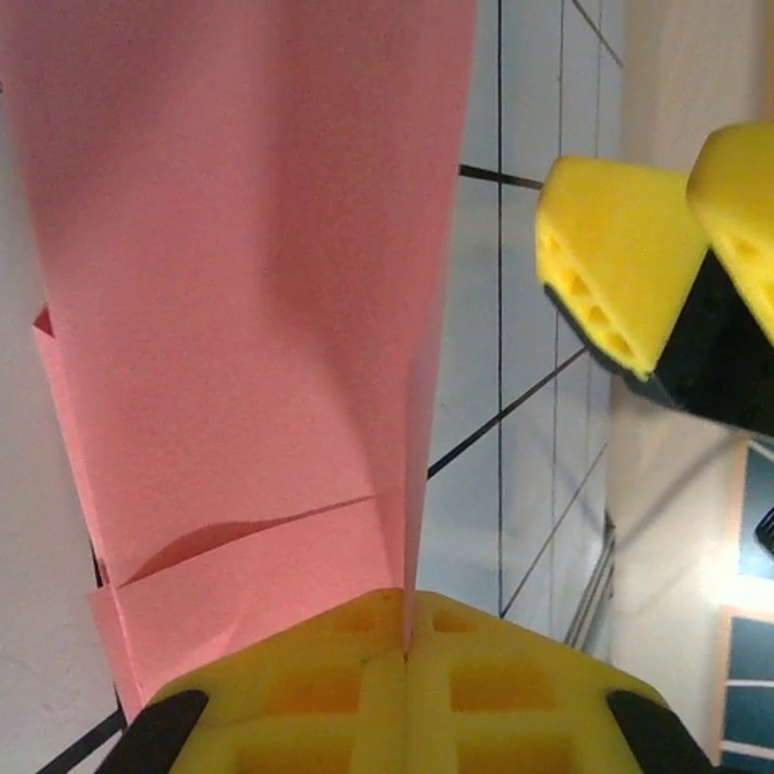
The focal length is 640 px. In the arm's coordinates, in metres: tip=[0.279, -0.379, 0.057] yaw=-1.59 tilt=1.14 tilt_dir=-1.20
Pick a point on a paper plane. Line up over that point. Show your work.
Paper plane: at (245, 291)
Going straight down, the gripper lands at: (160, 567)
Error right in the picture ≈ 0.021 m
Error up in the picture ≈ 0.050 m
Picture right, in the arm's axes = (cos(yaw), sin(yaw)) = (cos(-1.59), sin(-1.59)) = (-0.019, -1.000)
Picture up, in the arm's axes = (-sin(yaw), cos(yaw)) = (1.000, -0.019)
Move = error right · picture right + error up · picture up = 0.021 · (-0.019, -1.000) + 0.050 · (1.000, -0.019) = (0.050, -0.022) m
New position = tip + move = (0.279, -0.379) + (0.050, -0.022) = (0.329, -0.401) m
Distance to move = √(0.050² + (-0.022)²) = 0.055 m
Already lined up (within 0.02 m)? 0.055 ≥ 0.02, so no
